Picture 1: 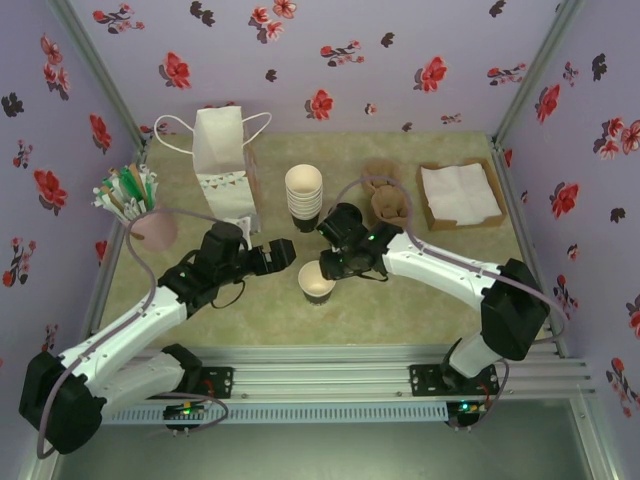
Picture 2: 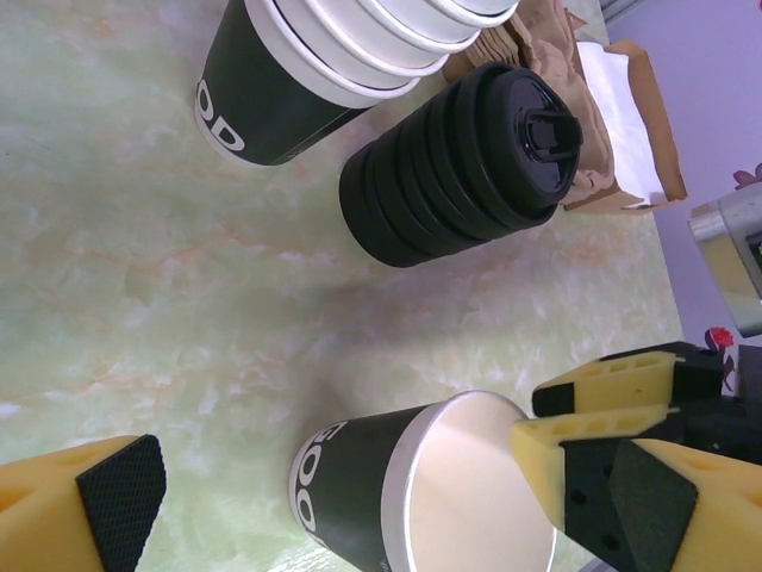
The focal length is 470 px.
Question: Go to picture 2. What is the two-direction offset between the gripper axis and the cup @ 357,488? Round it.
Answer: 0.01 m left, then 0.09 m down

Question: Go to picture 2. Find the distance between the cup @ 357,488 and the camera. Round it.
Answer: 0.19 m

